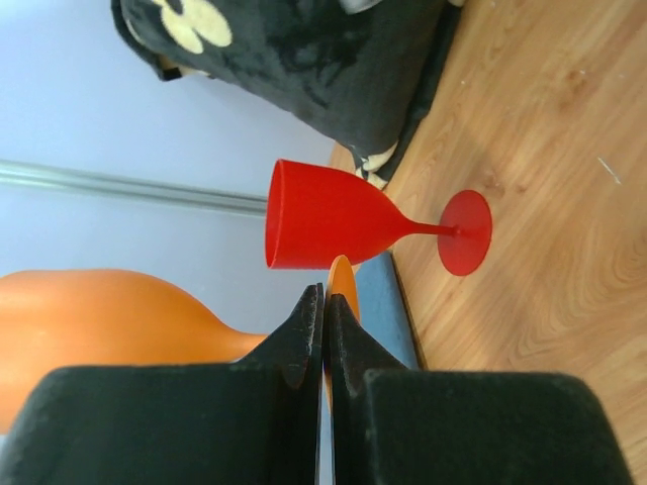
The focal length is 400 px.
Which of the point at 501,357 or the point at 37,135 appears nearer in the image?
the point at 501,357

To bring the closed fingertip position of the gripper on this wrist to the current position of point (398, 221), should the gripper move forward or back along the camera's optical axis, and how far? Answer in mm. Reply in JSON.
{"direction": "forward", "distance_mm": 158}

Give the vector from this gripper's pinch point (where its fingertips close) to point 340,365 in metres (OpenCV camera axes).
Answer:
(0.003, 0.005, -0.072)

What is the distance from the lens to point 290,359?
0.081 metres

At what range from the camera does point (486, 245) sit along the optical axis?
0.310 metres

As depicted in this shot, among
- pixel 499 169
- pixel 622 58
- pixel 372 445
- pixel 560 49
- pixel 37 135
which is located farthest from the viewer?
pixel 37 135

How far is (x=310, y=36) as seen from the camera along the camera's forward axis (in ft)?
1.125

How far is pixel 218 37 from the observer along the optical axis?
37.1 cm

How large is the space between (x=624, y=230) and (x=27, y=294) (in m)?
0.292

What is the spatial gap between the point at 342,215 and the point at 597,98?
170 millimetres

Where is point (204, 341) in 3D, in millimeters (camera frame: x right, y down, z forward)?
(-54, 41, 169)

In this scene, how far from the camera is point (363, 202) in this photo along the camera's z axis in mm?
286

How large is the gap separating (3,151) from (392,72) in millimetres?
678

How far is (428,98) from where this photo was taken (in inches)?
16.19

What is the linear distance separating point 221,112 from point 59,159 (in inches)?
11.88

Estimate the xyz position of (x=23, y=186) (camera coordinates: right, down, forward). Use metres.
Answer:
(-0.535, -0.104, 0.681)

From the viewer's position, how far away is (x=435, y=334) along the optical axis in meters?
0.370

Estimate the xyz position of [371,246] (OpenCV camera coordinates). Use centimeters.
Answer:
(3.1, 0.0, 29.4)

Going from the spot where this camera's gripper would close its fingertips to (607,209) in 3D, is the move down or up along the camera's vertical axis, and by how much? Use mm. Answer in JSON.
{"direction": "up", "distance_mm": 39}

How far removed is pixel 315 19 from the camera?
0.332 metres

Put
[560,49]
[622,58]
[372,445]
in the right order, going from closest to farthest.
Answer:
[372,445]
[622,58]
[560,49]

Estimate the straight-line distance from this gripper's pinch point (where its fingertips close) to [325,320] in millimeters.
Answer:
39

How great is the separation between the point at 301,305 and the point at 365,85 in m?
0.310

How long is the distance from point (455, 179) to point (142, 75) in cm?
52.1

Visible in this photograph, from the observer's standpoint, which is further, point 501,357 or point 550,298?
point 501,357

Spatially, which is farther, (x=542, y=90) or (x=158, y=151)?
(x=158, y=151)

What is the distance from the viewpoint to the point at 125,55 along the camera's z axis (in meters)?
0.588
